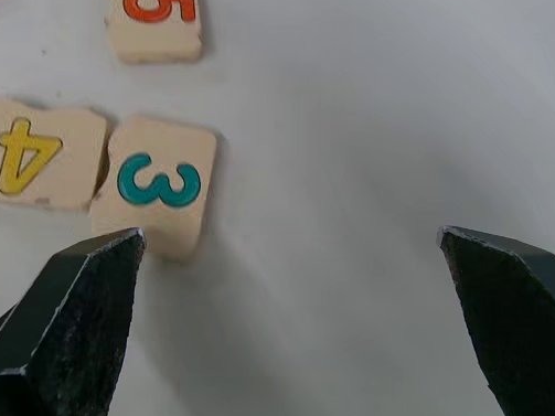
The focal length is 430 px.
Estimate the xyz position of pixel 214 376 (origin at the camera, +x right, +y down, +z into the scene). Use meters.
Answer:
(-0.015, 0.040, 0.100)

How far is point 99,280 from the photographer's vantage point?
0.240 feet

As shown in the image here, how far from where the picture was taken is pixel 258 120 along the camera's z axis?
125 mm

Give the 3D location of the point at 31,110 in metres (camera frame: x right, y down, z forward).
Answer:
(-0.066, -0.026, 0.111)

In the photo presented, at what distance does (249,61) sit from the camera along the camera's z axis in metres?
0.130

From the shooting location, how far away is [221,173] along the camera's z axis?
0.118m

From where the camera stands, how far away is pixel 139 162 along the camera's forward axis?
0.111 metres

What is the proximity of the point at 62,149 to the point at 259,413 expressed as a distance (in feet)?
0.270

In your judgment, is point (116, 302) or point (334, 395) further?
point (334, 395)

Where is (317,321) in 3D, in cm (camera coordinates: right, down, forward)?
(1.0, 2.9, 10.9)

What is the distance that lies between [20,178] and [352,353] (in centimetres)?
9.4

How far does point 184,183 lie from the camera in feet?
0.367

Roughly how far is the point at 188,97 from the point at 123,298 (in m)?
0.063

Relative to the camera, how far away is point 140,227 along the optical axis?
108 millimetres

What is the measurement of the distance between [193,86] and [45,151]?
0.044 metres

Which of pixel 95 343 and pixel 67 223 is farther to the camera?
pixel 67 223

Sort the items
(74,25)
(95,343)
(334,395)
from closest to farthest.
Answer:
(95,343)
(334,395)
(74,25)

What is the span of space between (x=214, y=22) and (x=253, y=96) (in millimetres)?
28

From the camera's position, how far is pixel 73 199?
0.106m

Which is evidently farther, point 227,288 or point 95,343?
point 227,288

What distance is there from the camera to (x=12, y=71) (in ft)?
0.384

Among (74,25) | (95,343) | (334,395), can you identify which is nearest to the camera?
(95,343)

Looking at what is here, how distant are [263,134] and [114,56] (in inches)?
1.94
